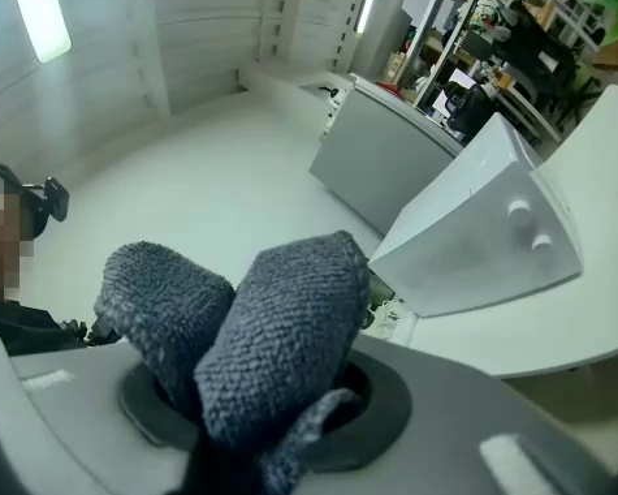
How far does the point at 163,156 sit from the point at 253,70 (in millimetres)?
1277

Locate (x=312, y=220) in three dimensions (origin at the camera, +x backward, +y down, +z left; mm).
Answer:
(-1109, -150, -24)

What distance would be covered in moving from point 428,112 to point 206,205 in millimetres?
3177

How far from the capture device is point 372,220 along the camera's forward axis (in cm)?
104.5

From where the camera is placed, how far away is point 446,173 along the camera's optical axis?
505 mm

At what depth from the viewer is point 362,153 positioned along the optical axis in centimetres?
88.6

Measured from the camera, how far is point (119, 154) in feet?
2.951

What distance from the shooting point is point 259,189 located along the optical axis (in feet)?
3.595

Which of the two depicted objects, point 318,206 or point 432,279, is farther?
point 318,206

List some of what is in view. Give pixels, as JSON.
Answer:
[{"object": "cloth", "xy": [285, 304]}, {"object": "microwave", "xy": [480, 226]}]

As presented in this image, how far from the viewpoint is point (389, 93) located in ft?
2.240

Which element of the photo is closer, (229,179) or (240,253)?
(240,253)

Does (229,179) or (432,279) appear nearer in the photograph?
(432,279)

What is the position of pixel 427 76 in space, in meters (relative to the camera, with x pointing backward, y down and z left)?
(-2.213, -2.475, -1.934)

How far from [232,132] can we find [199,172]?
488 mm

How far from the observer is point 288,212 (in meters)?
1.083

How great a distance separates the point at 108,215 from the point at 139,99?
41.48 inches

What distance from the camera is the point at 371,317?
2.884ft
